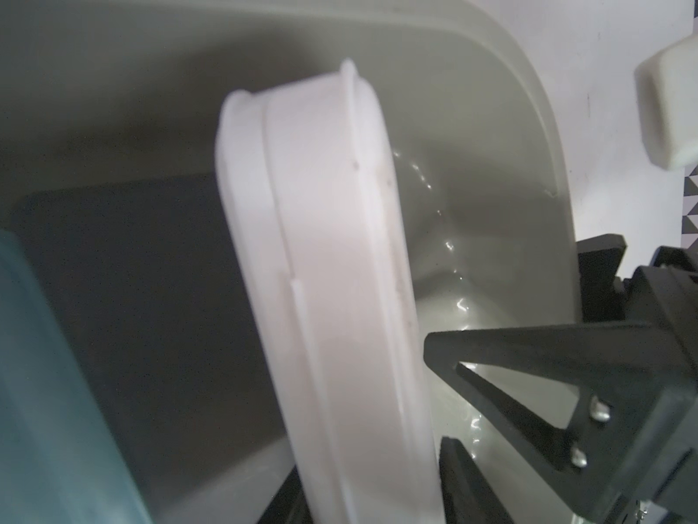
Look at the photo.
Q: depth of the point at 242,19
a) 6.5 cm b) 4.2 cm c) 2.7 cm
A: a) 6.5 cm
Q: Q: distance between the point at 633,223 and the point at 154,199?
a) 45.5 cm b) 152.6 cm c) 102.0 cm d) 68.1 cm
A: a) 45.5 cm
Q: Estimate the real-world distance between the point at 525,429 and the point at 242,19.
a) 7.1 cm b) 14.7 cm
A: b) 14.7 cm
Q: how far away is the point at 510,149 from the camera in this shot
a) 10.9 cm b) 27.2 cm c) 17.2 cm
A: a) 10.9 cm
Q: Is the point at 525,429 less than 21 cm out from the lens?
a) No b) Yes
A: b) Yes
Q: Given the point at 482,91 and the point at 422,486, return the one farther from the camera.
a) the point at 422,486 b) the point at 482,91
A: b) the point at 482,91
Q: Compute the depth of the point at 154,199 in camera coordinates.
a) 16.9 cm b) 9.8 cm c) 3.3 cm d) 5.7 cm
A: b) 9.8 cm
